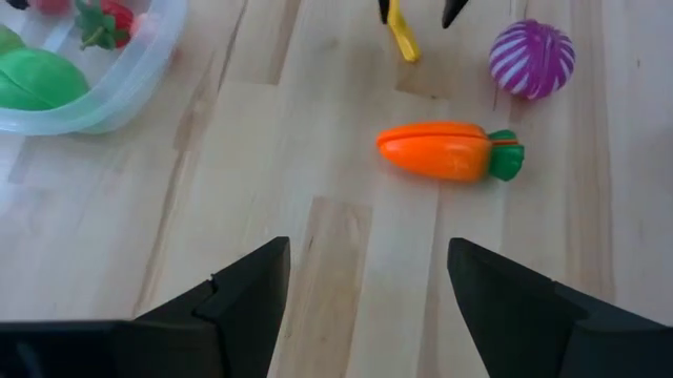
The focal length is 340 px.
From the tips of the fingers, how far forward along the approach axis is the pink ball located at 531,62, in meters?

~0.144 m

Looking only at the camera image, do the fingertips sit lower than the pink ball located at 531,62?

Yes

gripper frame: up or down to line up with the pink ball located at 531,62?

Up

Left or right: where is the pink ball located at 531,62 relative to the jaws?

Right

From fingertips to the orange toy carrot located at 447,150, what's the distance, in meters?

~0.125 m

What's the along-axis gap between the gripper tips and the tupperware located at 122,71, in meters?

~0.124 m

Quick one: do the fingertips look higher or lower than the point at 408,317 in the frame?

Higher

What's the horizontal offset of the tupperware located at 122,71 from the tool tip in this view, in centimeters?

14.4 cm to the left

